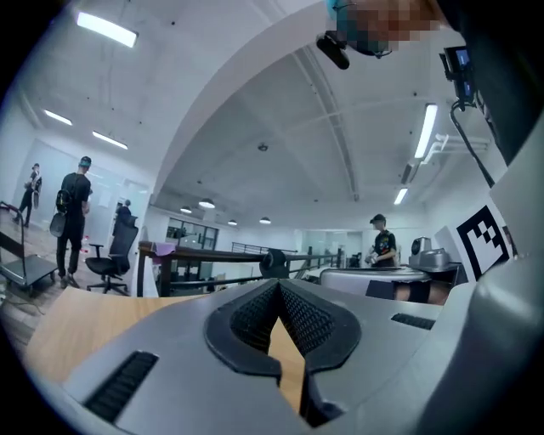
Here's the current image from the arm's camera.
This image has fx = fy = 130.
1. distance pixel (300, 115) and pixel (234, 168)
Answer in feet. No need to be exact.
8 ft
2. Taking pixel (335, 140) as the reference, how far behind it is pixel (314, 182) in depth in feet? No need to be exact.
6 ft
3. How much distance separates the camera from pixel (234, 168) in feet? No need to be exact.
13 ft
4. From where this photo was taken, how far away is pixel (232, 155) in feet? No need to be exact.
11 ft
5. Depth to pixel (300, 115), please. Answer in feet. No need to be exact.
7 ft
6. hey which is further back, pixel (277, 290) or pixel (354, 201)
pixel (354, 201)
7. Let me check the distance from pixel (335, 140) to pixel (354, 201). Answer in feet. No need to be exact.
12 ft
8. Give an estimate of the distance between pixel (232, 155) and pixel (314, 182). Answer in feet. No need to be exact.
9 ft
